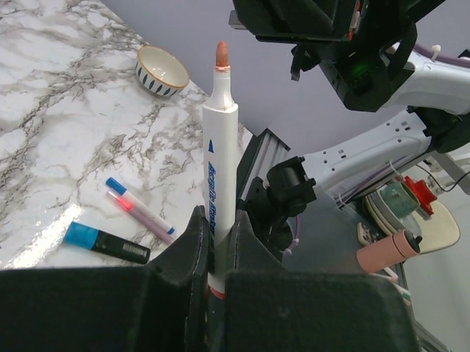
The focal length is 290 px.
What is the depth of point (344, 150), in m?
0.471
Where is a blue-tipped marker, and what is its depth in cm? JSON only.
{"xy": [111, 182], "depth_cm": 41.4}
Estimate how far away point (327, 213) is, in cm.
77.4
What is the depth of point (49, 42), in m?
0.497
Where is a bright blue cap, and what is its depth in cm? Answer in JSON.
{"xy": [82, 236], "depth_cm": 34.4}
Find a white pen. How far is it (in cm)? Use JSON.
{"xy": [219, 108], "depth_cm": 9.5}
